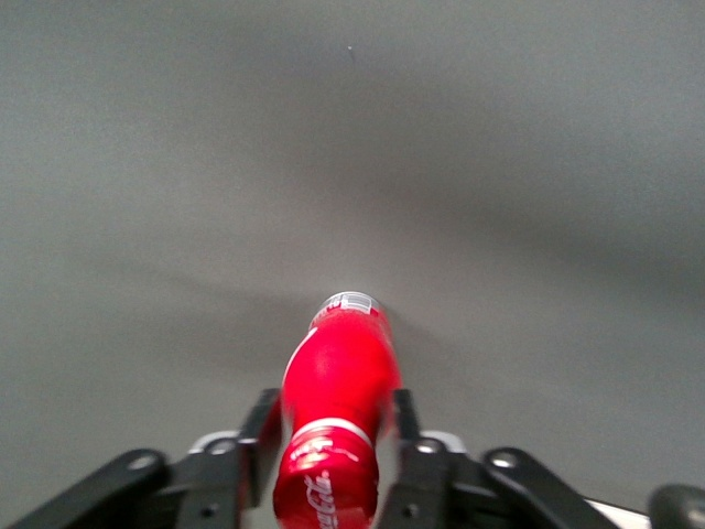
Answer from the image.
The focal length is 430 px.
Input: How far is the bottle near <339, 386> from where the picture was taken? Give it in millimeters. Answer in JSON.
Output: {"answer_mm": 148}
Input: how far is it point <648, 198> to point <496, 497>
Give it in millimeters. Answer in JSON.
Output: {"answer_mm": 278}
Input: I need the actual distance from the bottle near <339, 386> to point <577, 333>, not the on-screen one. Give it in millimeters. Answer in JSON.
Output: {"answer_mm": 219}
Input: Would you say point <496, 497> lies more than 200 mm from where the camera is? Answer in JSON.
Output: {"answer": false}
